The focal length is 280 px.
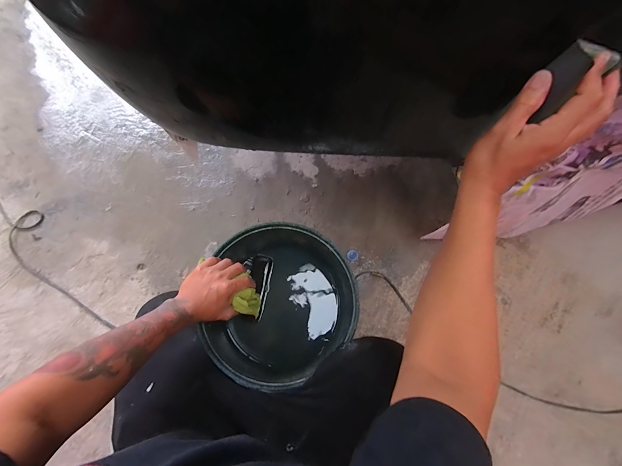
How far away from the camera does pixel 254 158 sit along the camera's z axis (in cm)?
96.9

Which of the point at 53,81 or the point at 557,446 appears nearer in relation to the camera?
the point at 557,446

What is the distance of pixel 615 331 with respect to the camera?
0.816 meters

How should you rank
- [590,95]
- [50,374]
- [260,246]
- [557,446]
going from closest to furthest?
[590,95]
[50,374]
[260,246]
[557,446]

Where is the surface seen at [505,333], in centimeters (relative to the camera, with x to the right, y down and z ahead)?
(57.3, 29.7, 82.2)

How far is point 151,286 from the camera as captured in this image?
0.824 m

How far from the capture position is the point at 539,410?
0.758 meters

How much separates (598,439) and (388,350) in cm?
83.6

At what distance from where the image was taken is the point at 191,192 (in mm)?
918

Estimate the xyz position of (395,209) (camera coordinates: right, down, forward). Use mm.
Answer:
(288, -82, 950)

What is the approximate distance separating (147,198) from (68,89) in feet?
1.891

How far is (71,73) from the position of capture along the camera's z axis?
3.480 ft

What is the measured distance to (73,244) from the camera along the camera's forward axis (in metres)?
0.839

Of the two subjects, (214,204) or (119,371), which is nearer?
(119,371)

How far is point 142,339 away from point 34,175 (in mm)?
909

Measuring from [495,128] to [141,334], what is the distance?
51.0cm

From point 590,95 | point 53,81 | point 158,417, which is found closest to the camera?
point 590,95

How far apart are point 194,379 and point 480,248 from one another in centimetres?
46.6

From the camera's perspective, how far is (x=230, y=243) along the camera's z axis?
0.557 metres

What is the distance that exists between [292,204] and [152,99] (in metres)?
0.539

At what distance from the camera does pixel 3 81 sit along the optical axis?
0.973 meters

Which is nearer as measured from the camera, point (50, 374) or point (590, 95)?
point (590, 95)

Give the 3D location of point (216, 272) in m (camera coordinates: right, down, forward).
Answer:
(-0.168, 0.070, 0.495)
